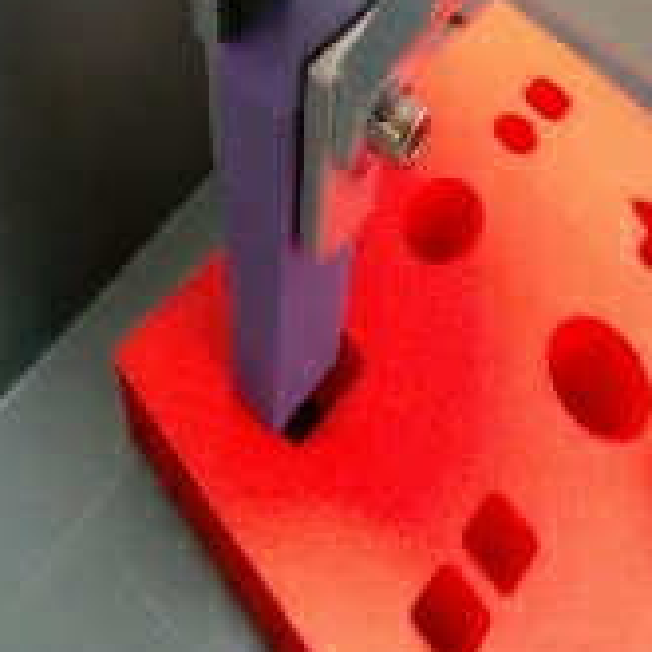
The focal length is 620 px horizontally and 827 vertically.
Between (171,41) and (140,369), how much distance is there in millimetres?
115

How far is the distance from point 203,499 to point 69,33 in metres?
0.135

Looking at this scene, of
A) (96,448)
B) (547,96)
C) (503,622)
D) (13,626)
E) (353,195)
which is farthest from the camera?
(547,96)

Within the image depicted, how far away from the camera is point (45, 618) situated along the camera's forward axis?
0.695 ft

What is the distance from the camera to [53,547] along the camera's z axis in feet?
0.728

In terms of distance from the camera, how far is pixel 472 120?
10.59 inches

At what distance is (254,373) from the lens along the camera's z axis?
192 mm

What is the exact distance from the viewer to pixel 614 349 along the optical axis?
0.237 metres

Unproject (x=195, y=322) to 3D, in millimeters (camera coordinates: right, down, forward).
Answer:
(-45, -1, 212)

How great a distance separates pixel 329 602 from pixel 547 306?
0.380 ft

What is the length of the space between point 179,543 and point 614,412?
16.7cm

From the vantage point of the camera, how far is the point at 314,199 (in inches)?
5.46

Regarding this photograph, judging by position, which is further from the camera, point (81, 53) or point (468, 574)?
point (81, 53)

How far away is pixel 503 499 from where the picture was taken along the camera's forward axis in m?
0.202

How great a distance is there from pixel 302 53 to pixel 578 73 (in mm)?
205

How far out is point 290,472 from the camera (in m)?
0.195

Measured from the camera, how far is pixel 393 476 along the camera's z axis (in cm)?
19.9

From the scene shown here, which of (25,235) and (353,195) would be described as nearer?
(353,195)

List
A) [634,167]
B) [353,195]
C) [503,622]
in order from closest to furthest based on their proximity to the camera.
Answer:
[353,195] < [503,622] < [634,167]

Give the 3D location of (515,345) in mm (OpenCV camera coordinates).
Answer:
(66, 5, 225)

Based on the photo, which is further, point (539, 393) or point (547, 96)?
point (547, 96)

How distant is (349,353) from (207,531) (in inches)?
2.66

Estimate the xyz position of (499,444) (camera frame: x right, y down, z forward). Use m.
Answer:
(0.056, 0.029, 0.209)
